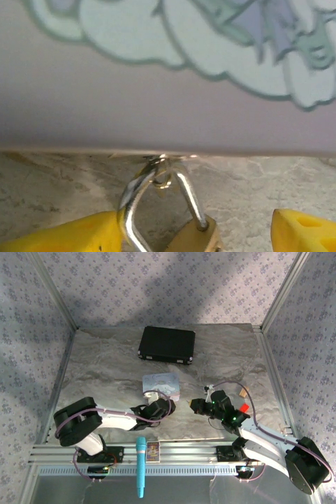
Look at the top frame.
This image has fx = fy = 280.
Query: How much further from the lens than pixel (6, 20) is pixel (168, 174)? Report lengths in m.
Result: 0.076
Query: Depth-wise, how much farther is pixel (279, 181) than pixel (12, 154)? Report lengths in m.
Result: 0.065
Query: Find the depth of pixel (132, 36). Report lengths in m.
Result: 0.031
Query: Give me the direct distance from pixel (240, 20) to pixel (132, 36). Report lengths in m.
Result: 0.019
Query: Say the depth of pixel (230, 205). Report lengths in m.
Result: 0.134
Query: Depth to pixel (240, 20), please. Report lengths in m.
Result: 0.042
